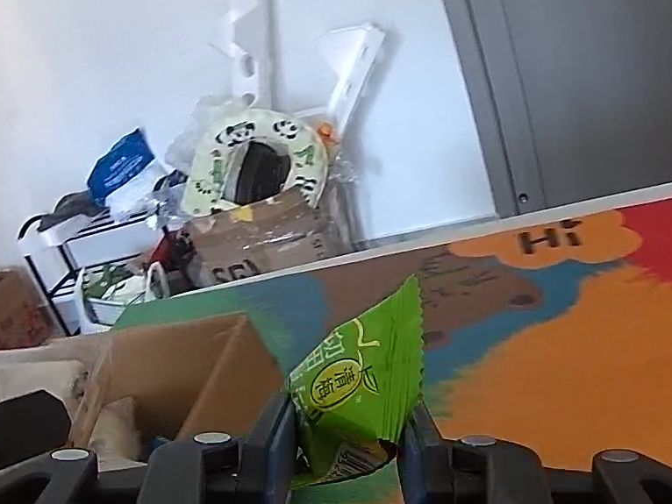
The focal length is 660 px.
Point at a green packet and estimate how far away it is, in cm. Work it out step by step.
Pixel: (358, 386)
Edge pixels: (288, 382), (422, 379)
Span in the image = √((422 − 288)² + (382 − 379)²) = 134 px
True span ≈ 2.7 cm
Depth = focal length × true span ÷ span in the image = 660 × 2.7 ÷ 134 = 13.3 cm
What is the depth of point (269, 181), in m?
1.811
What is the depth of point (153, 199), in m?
1.865
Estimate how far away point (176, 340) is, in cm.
35.6
